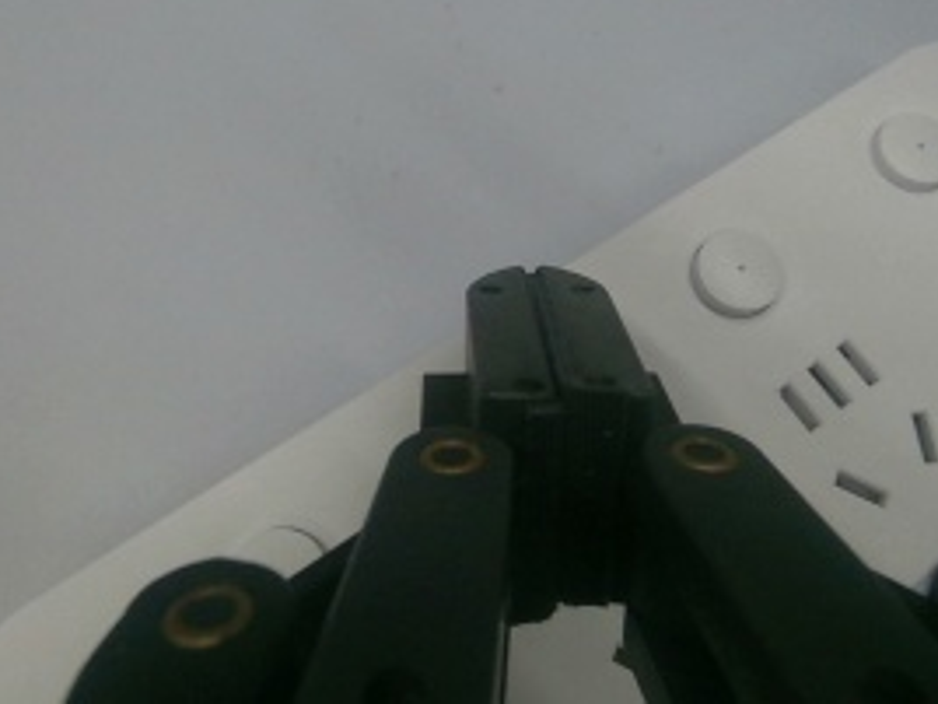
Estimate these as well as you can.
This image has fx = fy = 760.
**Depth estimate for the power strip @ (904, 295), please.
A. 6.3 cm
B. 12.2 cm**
B.

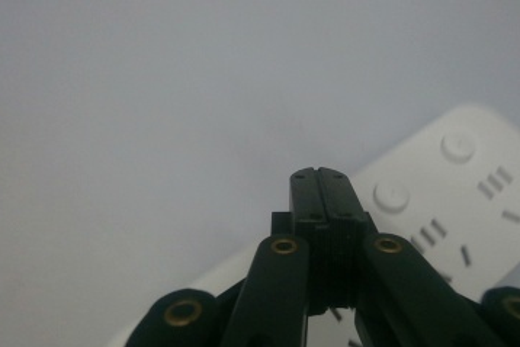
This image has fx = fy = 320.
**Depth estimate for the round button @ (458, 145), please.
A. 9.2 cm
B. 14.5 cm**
B.

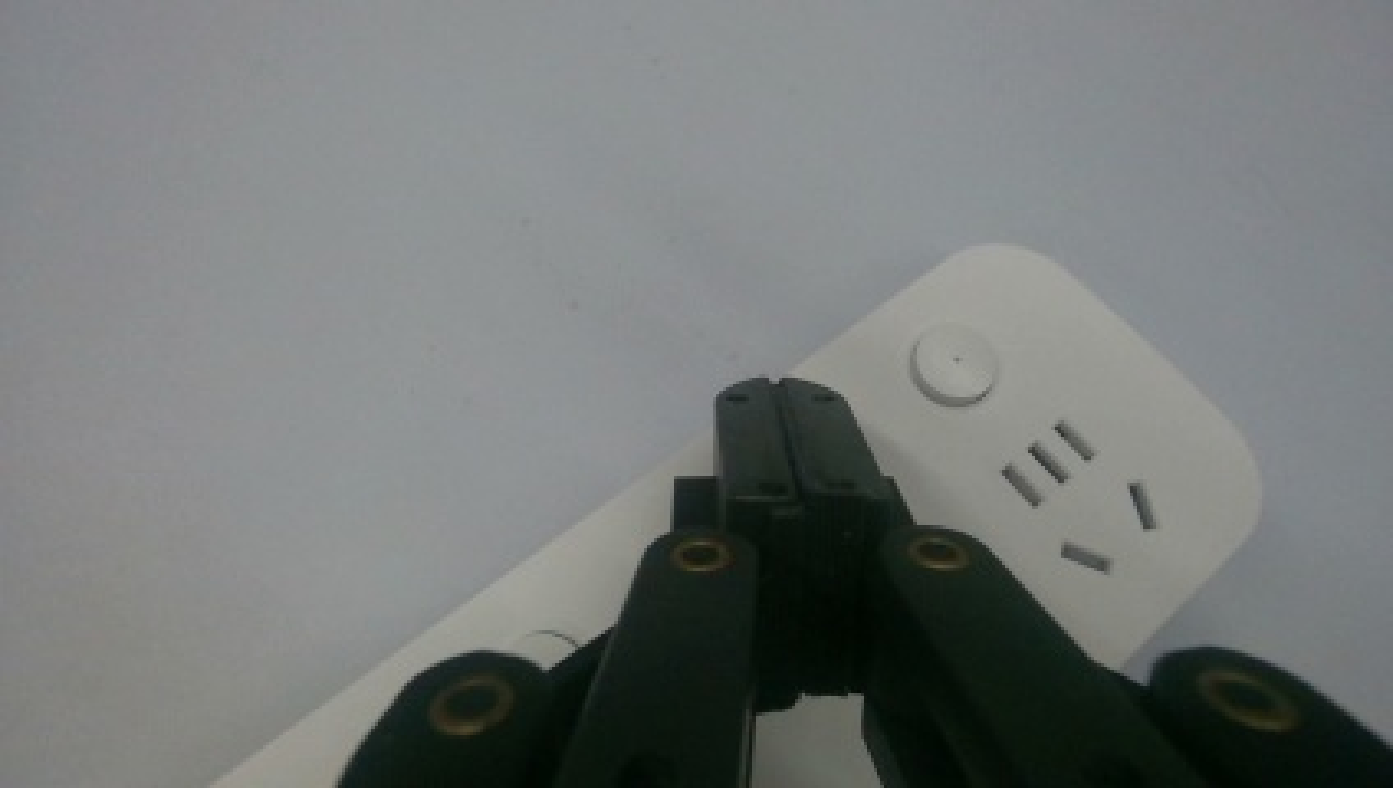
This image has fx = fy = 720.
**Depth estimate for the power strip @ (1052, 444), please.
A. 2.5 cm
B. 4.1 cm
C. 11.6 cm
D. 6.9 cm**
C.

